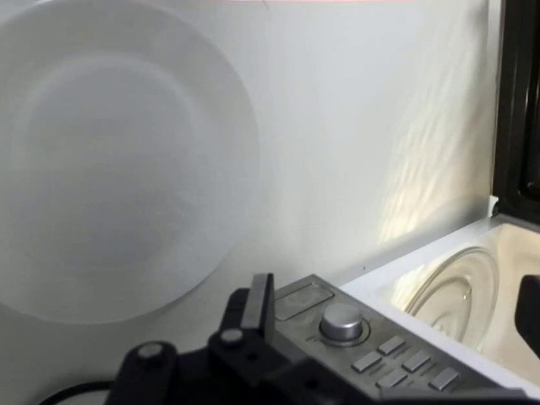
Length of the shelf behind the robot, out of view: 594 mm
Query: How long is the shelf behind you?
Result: 594 mm
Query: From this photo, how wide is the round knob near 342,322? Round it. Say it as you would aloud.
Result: Three centimetres.
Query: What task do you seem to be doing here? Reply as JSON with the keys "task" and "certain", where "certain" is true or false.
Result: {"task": "working at or near a microwave", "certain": false}
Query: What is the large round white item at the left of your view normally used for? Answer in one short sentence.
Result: It looks like a plate, which is normally used for serving food.
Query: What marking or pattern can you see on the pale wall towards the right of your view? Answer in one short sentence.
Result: There are soft, slanting streaks of warm light on it.
